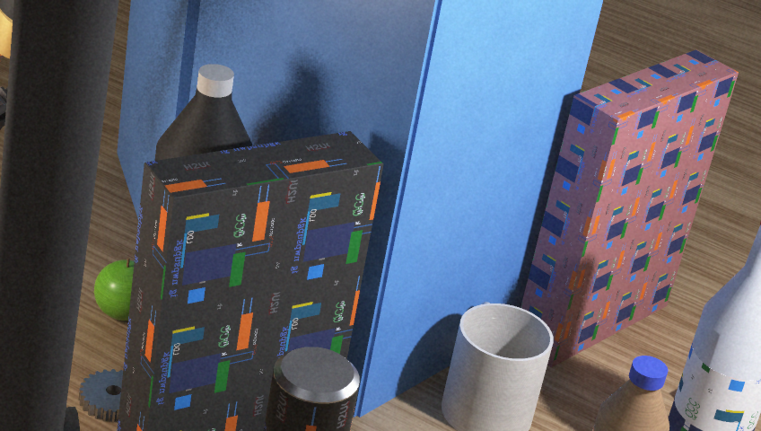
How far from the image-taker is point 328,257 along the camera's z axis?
1438mm

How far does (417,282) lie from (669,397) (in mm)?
314

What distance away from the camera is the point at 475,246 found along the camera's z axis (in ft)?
5.250

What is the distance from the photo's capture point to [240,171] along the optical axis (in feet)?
4.480

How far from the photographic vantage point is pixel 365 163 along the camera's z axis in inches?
55.38

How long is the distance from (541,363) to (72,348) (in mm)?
525

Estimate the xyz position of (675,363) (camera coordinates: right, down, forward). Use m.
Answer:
(0.301, 0.151, 1.744)

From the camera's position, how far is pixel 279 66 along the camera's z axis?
4.944 ft

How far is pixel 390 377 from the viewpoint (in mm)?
1597

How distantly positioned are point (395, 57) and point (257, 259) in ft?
0.664

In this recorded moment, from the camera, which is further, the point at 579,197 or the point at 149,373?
the point at 579,197

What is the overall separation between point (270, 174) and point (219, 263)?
8.3 cm

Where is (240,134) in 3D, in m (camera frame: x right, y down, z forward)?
(-0.120, -0.070, 1.473)

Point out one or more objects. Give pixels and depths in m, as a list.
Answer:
- box (625, 198): 1.637 m

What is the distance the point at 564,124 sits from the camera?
5.311 feet

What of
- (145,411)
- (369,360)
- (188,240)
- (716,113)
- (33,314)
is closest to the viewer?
(33,314)

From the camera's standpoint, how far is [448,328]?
1.638 meters

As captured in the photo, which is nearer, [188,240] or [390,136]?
[188,240]
